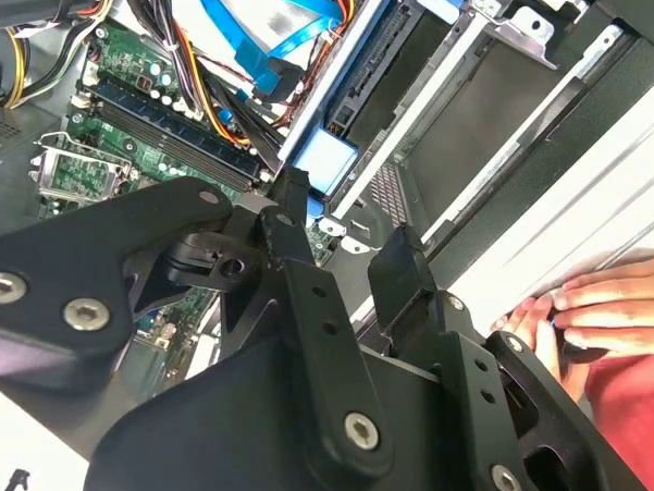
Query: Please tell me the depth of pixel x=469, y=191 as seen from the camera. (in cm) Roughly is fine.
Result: Approx. 20 cm
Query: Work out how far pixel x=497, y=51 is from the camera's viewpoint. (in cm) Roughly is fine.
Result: Approx. 29 cm
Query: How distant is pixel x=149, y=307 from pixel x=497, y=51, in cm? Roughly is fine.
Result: Approx. 29 cm
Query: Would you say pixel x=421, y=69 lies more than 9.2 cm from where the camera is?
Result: Yes
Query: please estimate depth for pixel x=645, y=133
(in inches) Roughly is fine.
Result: Approx. 14 in
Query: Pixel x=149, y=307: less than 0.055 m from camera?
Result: No
